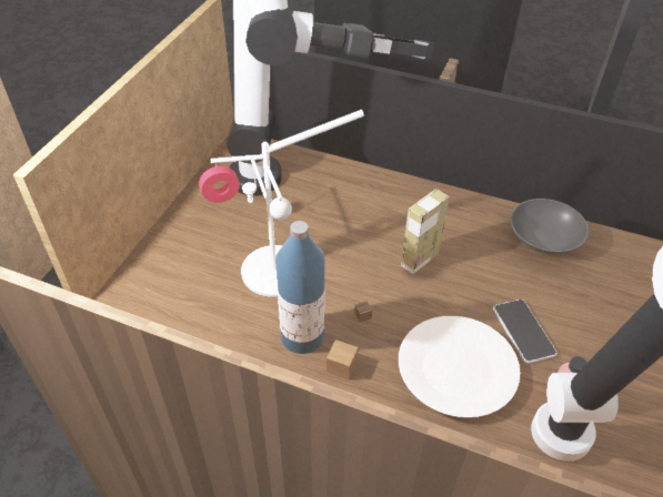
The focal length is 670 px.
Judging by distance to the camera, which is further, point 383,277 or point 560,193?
point 560,193

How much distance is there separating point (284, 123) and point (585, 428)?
1.239m

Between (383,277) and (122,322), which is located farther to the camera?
(383,277)

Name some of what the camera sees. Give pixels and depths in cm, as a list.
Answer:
- block (342, 359): 125.8 cm
- phone (524, 331): 135.9 cm
- bottle (301, 291): 118.0 cm

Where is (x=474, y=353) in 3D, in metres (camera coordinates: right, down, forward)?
(0.283, 0.207, 1.325)

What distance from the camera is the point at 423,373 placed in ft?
4.234

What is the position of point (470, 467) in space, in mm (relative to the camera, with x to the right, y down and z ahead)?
(187, 295, 900)

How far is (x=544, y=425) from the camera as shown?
118.4 cm

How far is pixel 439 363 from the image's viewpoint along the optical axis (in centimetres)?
130.7

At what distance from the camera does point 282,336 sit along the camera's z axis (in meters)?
1.318

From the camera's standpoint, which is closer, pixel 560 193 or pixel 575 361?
pixel 575 361

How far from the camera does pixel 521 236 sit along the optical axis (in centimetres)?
153.9

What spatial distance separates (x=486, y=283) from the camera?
4.777 ft

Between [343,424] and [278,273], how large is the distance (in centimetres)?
32.8

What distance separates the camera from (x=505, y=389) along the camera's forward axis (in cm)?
125.4

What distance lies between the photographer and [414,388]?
124.9 centimetres

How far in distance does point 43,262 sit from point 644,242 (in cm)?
187.6

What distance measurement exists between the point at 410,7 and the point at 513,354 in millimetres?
1778
